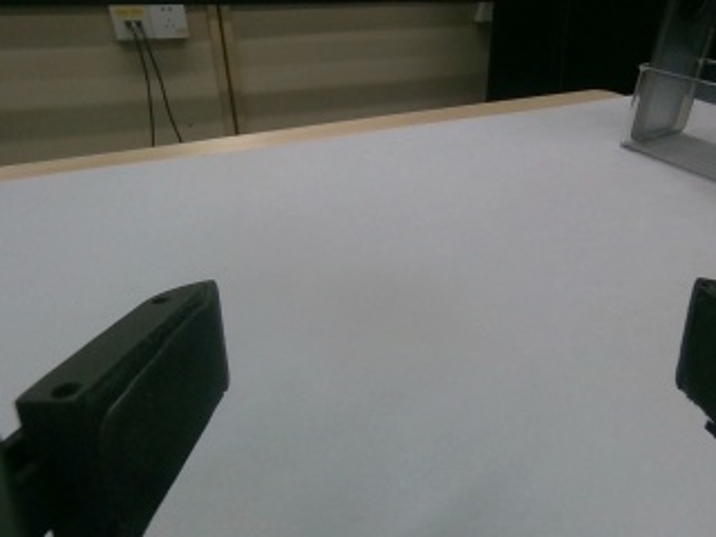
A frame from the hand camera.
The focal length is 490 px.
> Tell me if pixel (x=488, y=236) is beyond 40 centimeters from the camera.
no
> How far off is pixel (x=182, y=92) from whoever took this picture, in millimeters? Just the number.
1402
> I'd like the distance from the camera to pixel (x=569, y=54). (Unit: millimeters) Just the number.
1427
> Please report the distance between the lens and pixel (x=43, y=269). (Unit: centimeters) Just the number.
28.2
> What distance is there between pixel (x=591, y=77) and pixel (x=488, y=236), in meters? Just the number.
1.330
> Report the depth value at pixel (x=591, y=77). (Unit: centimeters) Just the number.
136.4
